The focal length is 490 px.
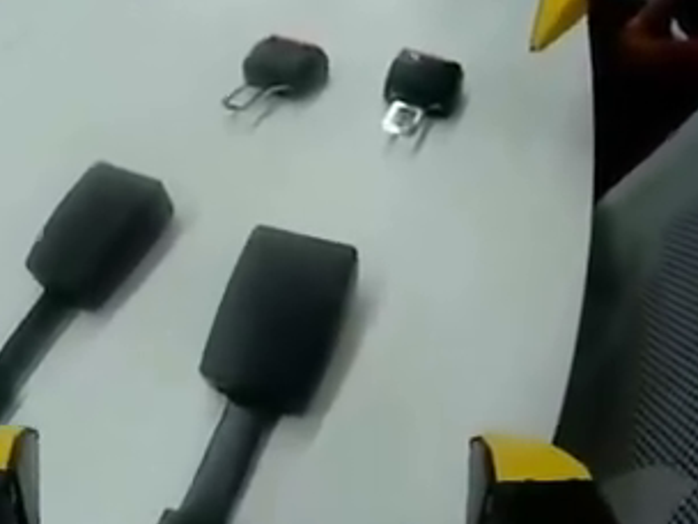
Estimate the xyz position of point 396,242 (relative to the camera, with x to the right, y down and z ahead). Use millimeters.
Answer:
(25, -10, 254)

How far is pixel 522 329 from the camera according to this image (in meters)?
0.227

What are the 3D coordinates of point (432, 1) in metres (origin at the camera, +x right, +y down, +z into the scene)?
(0.095, -0.255, 0.435)

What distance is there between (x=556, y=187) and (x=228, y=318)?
0.701 feet

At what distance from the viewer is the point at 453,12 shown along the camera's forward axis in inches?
16.65

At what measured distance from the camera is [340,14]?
40.6cm

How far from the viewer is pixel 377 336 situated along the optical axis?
0.727 feet

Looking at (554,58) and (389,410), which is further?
(554,58)

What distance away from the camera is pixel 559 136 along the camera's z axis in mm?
315

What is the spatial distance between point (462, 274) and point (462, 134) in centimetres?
11.2

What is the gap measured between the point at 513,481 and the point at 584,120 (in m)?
0.316

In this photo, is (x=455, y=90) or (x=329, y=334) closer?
(x=329, y=334)

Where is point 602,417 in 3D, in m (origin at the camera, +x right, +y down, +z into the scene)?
(0.130, 0.080, 0.213)

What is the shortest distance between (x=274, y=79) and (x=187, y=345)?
19.7 cm

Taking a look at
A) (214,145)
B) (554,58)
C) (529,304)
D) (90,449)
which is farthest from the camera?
(554,58)

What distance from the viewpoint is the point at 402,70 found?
313mm

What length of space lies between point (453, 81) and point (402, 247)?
137 mm

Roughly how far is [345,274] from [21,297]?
170 mm

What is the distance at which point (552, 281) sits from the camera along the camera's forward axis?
244 mm

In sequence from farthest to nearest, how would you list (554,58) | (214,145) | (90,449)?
(554,58) → (214,145) → (90,449)

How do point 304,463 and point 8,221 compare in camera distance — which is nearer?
point 304,463

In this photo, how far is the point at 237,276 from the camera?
204 millimetres

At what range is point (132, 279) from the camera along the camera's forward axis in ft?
0.750
